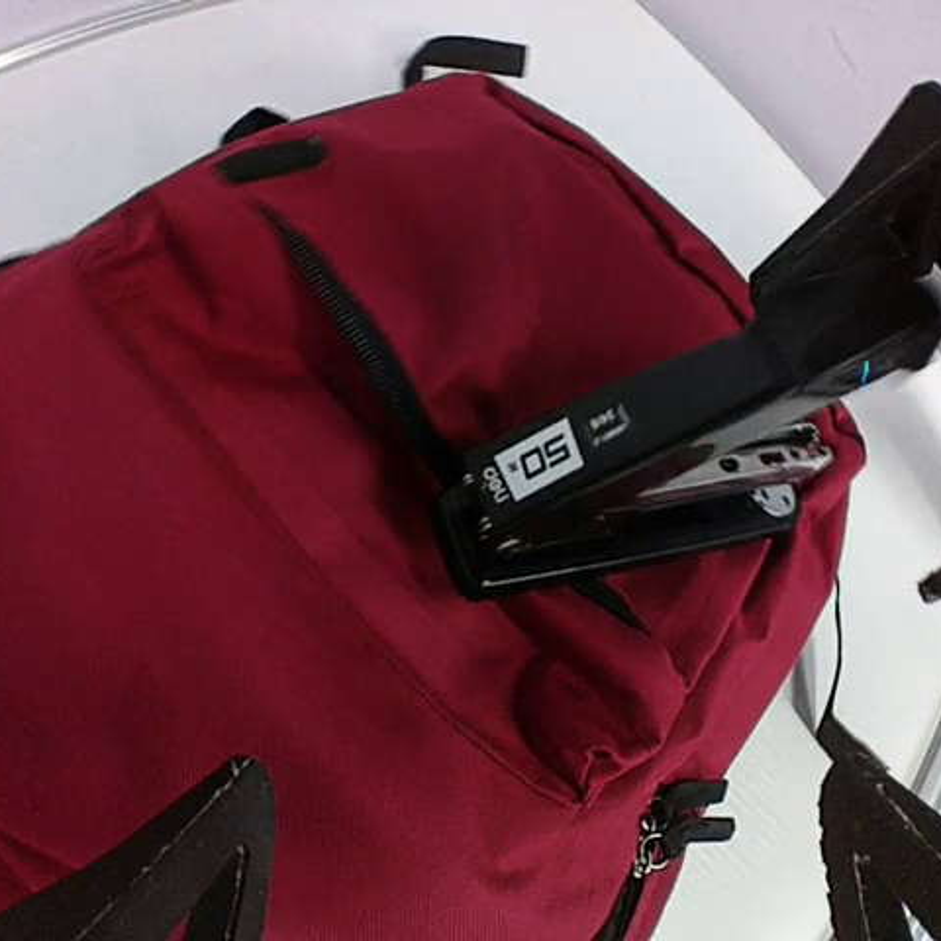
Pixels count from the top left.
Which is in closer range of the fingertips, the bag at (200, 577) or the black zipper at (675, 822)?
The bag
